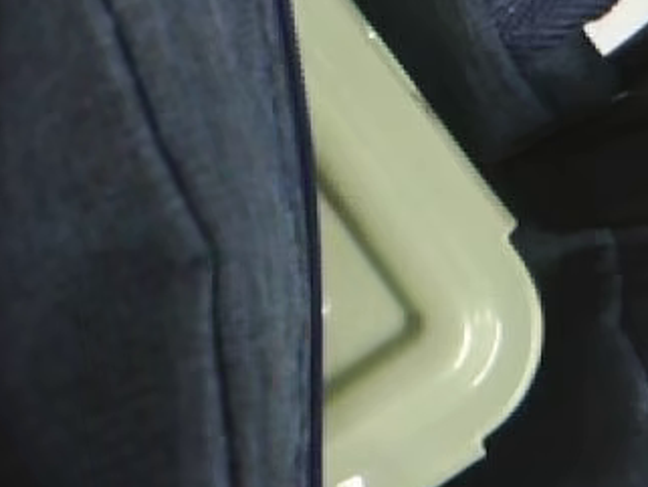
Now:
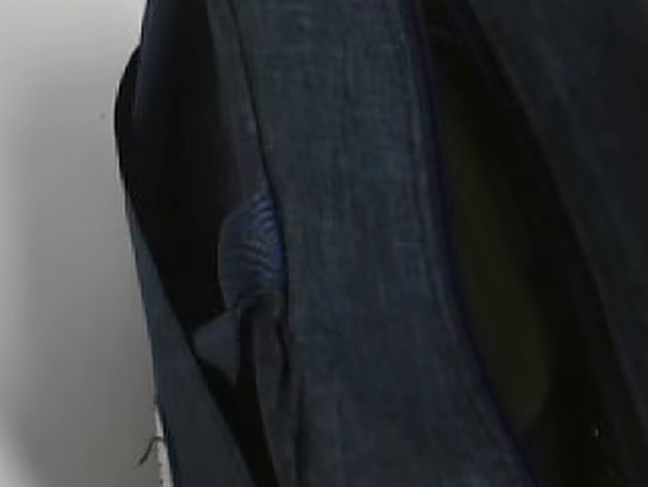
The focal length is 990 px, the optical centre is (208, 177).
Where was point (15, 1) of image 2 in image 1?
out of view
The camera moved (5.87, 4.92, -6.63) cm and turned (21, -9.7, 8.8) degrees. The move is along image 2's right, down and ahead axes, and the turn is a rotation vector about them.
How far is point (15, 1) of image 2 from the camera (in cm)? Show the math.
In image 1: out of view, so can't triangulate
Depth by eye ≈ 47.8 cm
